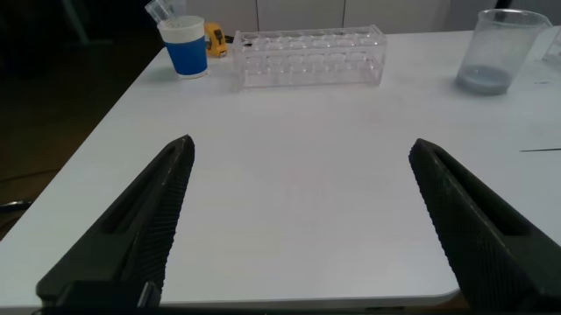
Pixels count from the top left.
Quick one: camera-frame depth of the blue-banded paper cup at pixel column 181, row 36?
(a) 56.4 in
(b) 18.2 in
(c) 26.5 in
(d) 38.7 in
b
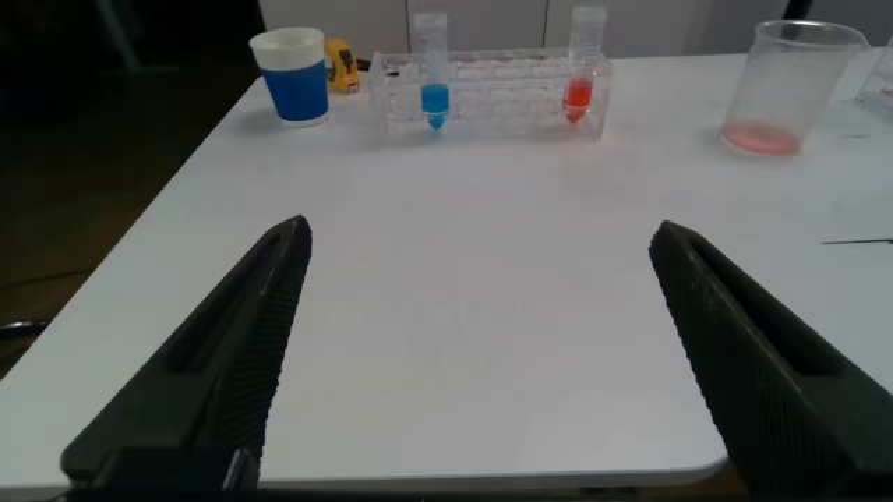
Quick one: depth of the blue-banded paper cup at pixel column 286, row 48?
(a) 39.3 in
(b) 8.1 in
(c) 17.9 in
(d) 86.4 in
c
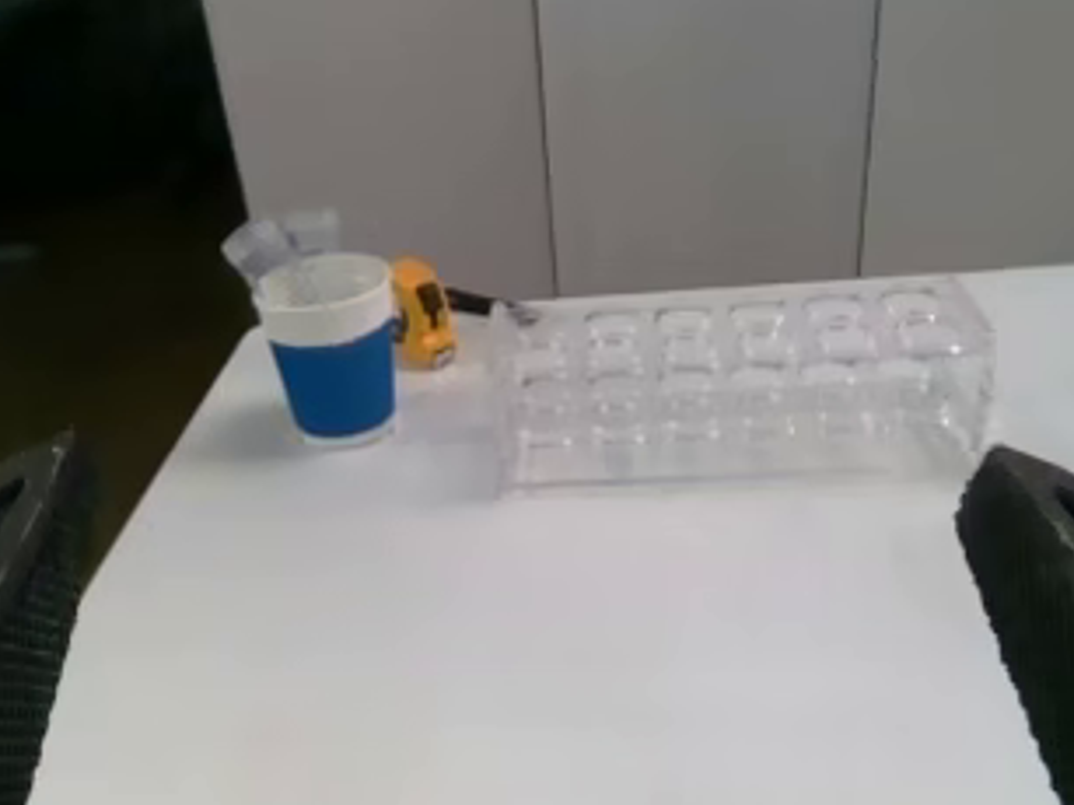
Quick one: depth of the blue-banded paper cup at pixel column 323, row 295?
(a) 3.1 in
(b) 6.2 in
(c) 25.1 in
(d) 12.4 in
c
